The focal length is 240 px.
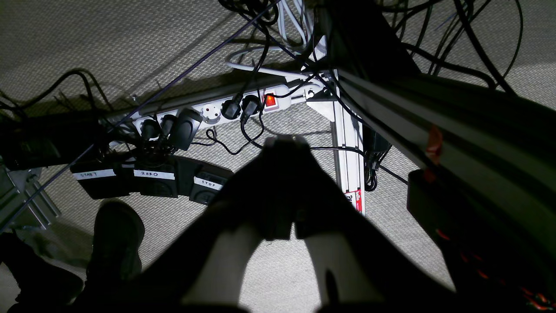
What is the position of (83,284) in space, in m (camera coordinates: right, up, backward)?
(-0.670, -0.422, -0.779)

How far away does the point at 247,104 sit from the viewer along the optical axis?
18.08 inches

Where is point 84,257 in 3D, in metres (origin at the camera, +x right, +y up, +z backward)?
(-0.649, -0.323, -0.764)

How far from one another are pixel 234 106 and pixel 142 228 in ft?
1.69

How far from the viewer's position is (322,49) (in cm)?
47.4

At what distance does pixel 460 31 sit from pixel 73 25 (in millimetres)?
818

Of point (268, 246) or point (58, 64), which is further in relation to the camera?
point (268, 246)

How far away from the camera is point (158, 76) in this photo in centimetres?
51.8

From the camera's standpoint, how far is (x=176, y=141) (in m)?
0.46

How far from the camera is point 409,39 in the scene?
1.725 feet

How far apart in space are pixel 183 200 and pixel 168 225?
0.12 metres

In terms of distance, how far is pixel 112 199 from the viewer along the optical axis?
0.66 meters

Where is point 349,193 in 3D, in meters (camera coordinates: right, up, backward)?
(0.182, -0.094, -0.645)

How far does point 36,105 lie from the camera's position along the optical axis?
53.4cm

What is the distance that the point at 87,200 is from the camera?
657mm

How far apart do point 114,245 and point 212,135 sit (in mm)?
422

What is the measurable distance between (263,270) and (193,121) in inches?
24.16

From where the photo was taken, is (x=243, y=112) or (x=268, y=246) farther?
(x=268, y=246)

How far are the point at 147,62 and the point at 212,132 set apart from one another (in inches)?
7.83

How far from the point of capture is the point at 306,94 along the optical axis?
0.50 metres
